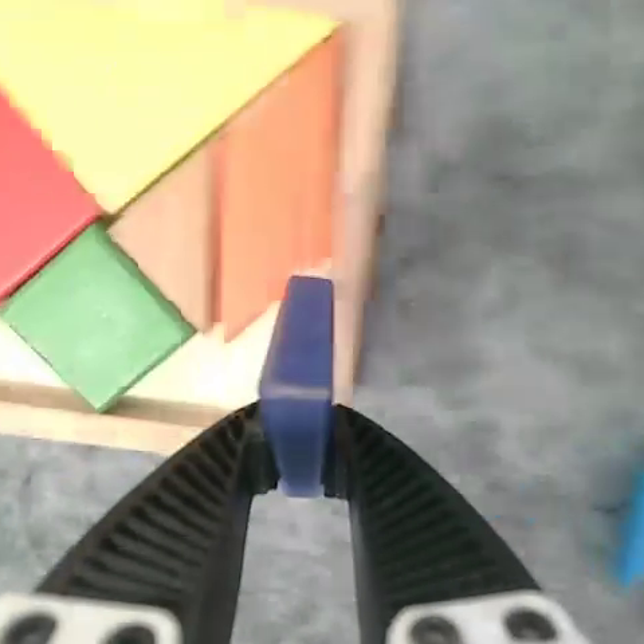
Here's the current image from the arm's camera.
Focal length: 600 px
**Checking: how far is the square wooden tray at (369, 160) from my camera right now?**
14.2 centimetres.

**Checking: how far is the green square at (97, 315) from my camera right now?**
15.1 centimetres.

**Checking: how far is the yellow triangle at (130, 81) from my camera right now?**
13.7 centimetres.

**What does the green square at (97, 315) measure across?**
3.4 centimetres.

